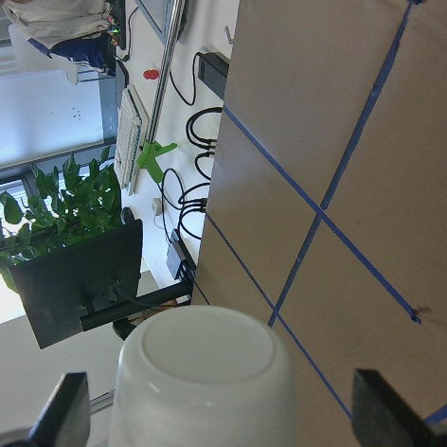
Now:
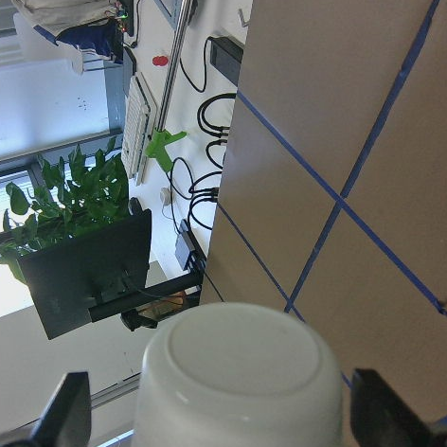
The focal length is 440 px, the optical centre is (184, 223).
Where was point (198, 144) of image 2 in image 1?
[188, 155]
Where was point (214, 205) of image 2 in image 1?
[203, 215]
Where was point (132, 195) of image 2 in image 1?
[124, 205]
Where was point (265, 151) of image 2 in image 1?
[250, 164]
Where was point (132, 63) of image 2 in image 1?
[124, 76]
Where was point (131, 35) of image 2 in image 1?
[123, 49]
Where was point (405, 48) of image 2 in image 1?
[376, 69]
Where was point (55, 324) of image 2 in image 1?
[47, 333]
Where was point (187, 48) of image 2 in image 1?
[177, 63]
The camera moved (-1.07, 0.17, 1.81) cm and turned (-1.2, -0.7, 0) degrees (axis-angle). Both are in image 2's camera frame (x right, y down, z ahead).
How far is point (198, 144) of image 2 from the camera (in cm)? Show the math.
In image 1: (188, 155)
Lens distortion: small
With the camera's turn undone = (188, 155) rotated by (1.2, 0.7, 0) degrees = (193, 146)
Parallax in x = 193 - 198 = -5 px, too small to triangulate
Depth by eye: about 100.3 cm
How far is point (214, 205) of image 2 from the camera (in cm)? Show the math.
In image 1: (203, 215)
Lens distortion: small
With the camera's turn undone = (203, 215) rotated by (1.2, 0.7, 0) degrees = (208, 206)
Parallax in x = 208 - 214 = -6 px, too small to triangulate
Depth by eye: about 92.1 cm
